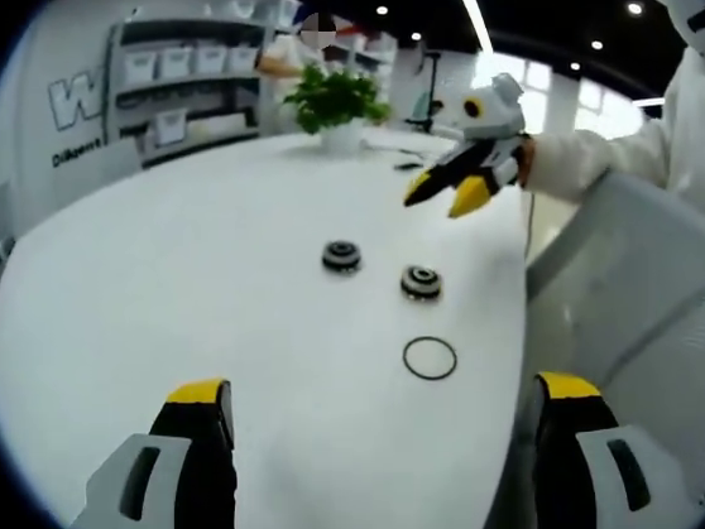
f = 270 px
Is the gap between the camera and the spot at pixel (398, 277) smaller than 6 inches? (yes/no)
no

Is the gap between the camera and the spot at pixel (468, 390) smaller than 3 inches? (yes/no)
no

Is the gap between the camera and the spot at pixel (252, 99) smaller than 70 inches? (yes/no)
no

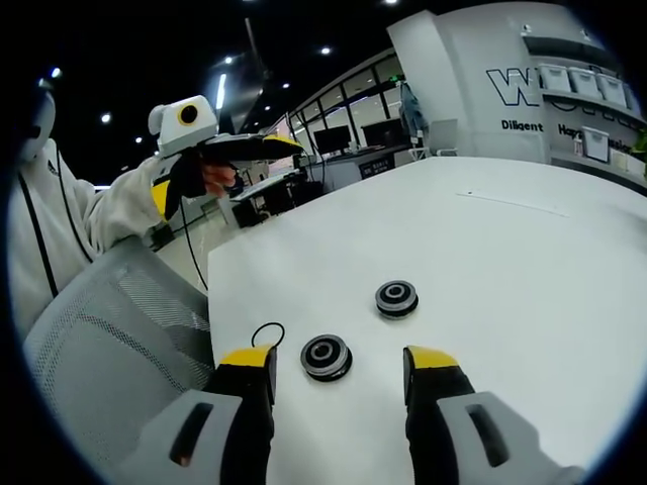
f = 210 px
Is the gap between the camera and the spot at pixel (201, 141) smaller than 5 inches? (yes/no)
no

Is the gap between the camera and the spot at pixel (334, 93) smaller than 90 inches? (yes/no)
no

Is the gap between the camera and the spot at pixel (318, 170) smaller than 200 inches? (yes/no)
yes

